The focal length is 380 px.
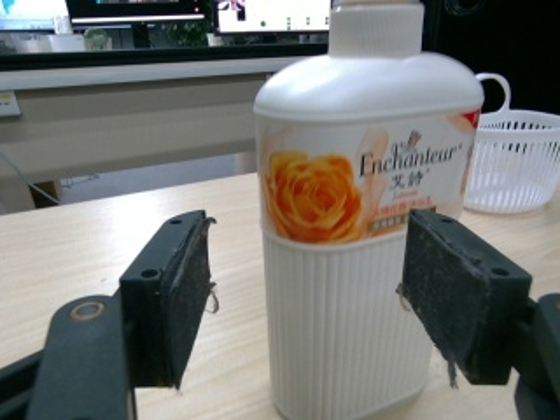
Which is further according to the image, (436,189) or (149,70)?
(149,70)

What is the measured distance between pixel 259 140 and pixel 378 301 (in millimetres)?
89

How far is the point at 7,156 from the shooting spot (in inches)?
54.01

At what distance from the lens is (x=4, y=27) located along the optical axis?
3.446 meters

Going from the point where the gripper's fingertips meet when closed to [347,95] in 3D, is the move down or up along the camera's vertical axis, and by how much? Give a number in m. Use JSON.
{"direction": "up", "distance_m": 0.047}

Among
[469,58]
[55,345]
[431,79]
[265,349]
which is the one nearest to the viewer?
[55,345]

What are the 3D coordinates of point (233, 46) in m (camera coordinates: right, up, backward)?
(-0.134, 0.472, -1.092)

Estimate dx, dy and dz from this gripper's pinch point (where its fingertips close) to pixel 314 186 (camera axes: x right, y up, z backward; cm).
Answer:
(0.3, 1.6, -2.6)

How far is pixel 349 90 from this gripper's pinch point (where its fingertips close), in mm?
54

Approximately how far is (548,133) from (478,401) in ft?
0.971

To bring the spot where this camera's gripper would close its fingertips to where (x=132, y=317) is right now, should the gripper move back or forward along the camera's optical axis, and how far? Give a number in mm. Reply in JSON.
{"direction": "back", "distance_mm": 43}

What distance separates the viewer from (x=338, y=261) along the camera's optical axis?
0.155 metres

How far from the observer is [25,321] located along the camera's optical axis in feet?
0.930

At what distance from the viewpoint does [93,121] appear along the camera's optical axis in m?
1.444

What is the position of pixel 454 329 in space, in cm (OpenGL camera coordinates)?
(3.7, -2.5, -8.0)

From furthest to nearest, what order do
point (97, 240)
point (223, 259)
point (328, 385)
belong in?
point (97, 240) > point (223, 259) > point (328, 385)

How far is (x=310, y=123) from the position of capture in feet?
0.431

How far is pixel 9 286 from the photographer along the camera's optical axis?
1.065ft

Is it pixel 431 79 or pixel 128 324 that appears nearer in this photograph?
pixel 128 324

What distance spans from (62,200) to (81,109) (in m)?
0.832

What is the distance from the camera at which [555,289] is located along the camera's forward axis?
1.015 feet

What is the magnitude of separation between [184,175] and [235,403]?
2192 mm

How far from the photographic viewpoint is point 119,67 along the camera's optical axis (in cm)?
141.6

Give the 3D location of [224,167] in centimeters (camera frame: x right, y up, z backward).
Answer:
(-35.1, 27.3, -242.2)

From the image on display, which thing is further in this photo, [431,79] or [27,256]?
[27,256]

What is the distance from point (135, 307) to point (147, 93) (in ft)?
5.165

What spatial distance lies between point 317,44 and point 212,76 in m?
0.529
